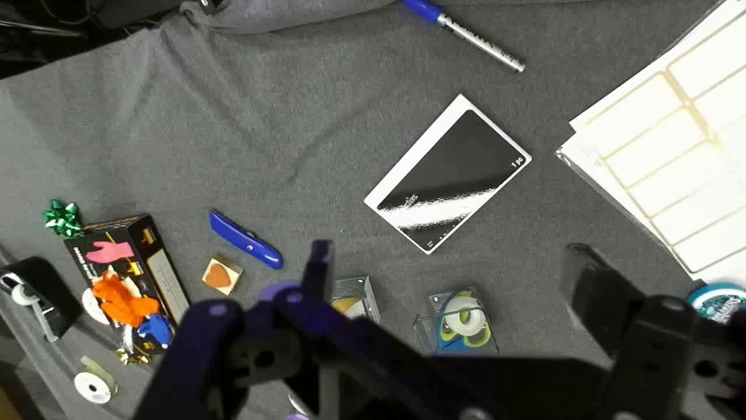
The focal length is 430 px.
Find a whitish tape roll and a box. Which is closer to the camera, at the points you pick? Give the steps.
Whitish tape roll: pixel (97, 387), depth ~ 90.2 cm
Box: pixel (136, 254), depth ~ 69.1 cm
Compare the depths: 69.1 < 90.2
Closer to the camera: box
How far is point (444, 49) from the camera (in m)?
0.52
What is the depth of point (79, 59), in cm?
62.3
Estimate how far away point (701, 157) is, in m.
0.51
